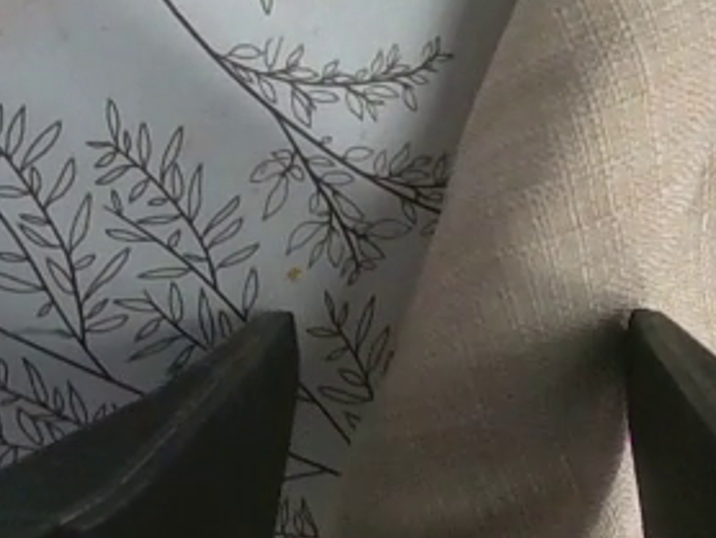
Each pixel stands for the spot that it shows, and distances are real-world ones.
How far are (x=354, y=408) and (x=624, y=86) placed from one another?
0.230 ft

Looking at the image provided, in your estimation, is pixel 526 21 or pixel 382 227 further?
pixel 382 227

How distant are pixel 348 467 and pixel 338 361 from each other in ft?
0.057

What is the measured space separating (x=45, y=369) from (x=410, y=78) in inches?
2.57

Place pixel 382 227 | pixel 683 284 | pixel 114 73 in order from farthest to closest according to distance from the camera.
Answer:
pixel 683 284 > pixel 382 227 > pixel 114 73

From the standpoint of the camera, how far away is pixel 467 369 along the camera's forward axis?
14.5cm

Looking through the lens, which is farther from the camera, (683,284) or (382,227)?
(683,284)

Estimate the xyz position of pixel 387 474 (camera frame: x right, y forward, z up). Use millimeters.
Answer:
(5, 150, -30)

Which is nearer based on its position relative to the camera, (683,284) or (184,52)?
(184,52)

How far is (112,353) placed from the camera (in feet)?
0.480

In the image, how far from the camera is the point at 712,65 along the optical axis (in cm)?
13.8

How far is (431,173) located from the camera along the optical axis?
0.157 m

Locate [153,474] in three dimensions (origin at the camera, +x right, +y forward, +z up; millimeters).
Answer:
(-17, 91, -18)

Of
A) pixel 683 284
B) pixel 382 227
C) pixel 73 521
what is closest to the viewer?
pixel 73 521

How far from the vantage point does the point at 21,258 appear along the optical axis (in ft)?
0.444

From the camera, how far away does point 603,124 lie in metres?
0.133

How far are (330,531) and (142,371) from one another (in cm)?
3.7

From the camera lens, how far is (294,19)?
137mm

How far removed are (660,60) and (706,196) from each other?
0.182ft

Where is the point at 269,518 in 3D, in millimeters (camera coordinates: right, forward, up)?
(-11, 138, -33)

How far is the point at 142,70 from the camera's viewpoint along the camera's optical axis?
0.433 ft

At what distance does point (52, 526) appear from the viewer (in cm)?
7.7
